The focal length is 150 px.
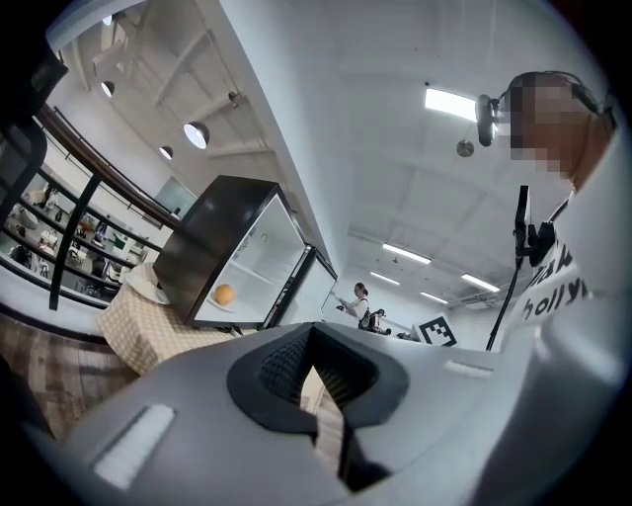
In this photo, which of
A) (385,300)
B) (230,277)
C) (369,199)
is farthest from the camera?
(385,300)

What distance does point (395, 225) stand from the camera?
145.37 inches

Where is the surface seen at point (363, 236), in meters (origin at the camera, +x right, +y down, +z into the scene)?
(1.625, -0.491, 4.711)

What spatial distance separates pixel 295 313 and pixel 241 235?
0.51 meters

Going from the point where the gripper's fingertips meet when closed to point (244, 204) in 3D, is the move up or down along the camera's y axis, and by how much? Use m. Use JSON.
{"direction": "up", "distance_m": 0.189}

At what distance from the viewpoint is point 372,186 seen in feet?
9.96

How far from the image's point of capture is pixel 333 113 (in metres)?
1.72

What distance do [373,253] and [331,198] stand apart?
10.770 feet

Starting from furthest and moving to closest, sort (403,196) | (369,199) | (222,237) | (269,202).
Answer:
1. (369,199)
2. (403,196)
3. (269,202)
4. (222,237)

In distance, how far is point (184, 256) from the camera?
357 millimetres

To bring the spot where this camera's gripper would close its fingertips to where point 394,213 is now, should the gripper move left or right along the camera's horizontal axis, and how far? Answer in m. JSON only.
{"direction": "right", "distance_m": 1.988}

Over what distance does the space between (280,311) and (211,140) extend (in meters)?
5.44

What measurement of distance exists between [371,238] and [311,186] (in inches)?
129.77

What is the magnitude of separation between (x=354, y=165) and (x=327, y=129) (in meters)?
1.18

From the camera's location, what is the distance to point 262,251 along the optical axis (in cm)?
76.0

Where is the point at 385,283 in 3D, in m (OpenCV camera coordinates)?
(3.084, 1.360, 5.997)

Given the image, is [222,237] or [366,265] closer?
[222,237]

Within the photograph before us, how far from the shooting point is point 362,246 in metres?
5.14

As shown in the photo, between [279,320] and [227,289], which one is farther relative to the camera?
[279,320]

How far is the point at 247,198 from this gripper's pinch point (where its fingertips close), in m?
0.41

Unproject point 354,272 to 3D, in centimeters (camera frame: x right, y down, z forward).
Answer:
(177.1, 91.6, 645.1)

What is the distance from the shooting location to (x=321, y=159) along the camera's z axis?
1951 mm

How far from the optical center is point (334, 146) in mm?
2120

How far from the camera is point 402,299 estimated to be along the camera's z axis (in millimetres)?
5561

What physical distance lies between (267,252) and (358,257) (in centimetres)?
571.5

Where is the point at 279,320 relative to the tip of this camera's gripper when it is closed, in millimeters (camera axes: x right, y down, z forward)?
(-164, 263, 528)

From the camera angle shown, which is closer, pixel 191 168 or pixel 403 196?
pixel 403 196
